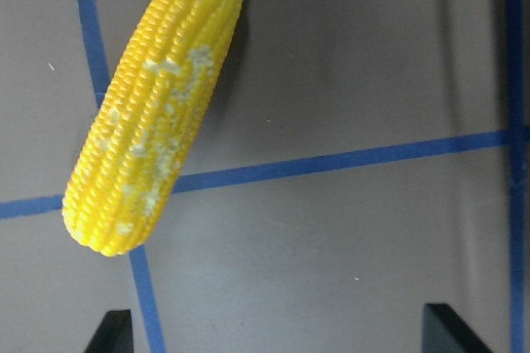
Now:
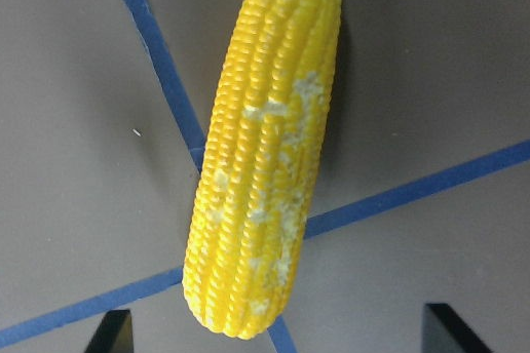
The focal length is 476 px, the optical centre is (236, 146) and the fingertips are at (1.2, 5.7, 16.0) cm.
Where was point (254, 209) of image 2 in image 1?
[135, 144]
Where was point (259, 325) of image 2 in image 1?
[121, 246]
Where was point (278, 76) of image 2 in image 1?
[178, 42]
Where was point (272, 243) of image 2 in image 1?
[145, 177]
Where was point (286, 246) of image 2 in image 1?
[156, 183]
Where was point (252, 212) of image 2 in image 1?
[133, 147]
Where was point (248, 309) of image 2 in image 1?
[113, 227]
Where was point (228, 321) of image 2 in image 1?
[94, 235]
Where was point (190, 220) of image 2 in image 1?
[81, 149]
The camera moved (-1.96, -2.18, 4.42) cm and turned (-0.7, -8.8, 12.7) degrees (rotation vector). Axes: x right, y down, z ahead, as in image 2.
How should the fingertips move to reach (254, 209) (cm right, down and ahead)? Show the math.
Match in image 1: (135, 144)
Lens distortion: small
Without the rotation = (135, 144) rotated by (0.7, 8.8, -12.7) degrees = (210, 152)
Disparity in y = 152 − 209 = -57 px
Pixels from centre = 152 − 146 = 6 px
Depth = (focal length × move down − pixels from centre × move ahead) / disparity = (476 × (-2.18) − 6 × 4.42) / (-57) = (-1037.68 − 26.52) / (-57) = -1064.2 / (-57) = 18.7 cm
Right of the camera = (x − centre x) × depth / focal length = (254 − 236) × 18.7 / 476 = 0.7 cm
Down from the camera = (y − centre y) × depth / focal length = (209 − 146) × 18.7 / 476 = 2.5 cm
Offset = (right, down, depth) − fingertips = (0.7, 2.5, 18.7) − (1.2, 5.7, 16.0) = (-0.5, -3.2, 2.7) cm
Would closing now pinch that exact spot? no
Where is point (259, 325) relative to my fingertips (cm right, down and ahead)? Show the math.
Match in image 1: (121, 246)
Lens distortion: small
Without the rotation = (121, 246) rotated by (0.7, 8.8, -12.7) degrees = (219, 252)
Disparity in y = 252 − 325 = -73 px
Pixels from centre = 252 − 146 = 106 px
Depth = (focal length × move down − pixels from centre × move ahead) / disparity = (476 × (-2.18) − 106 × 4.42) / (-73) = (-1037.68 − 468.52) / (-73) = -1506.2 / (-73) = 20.6 cm
Right of the camera = (x − centre x) × depth / focal length = (259 − 236) × 20.6 / 476 = 1.0 cm
Down from the camera = (y − centre y) × depth / focal length = (325 − 146) × 20.6 / 476 = 7.7 cm
Offset = (right, down, depth) − fingertips = (1.0, 7.7, 20.6) − (1.2, 5.7, 16.0) = (-0.2, 2.0, 4.6) cm
Would closing now pinch that exact spot? no
